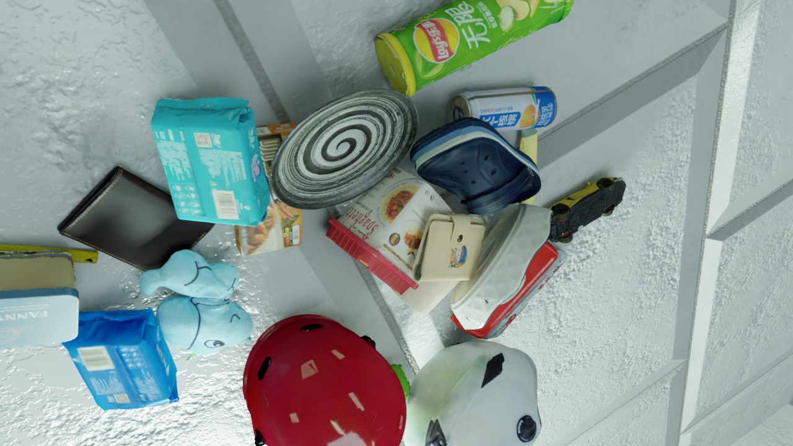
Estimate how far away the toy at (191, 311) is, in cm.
67.1
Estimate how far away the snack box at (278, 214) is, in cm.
64.0
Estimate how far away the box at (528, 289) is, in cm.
94.9
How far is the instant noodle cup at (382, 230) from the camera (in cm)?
70.7
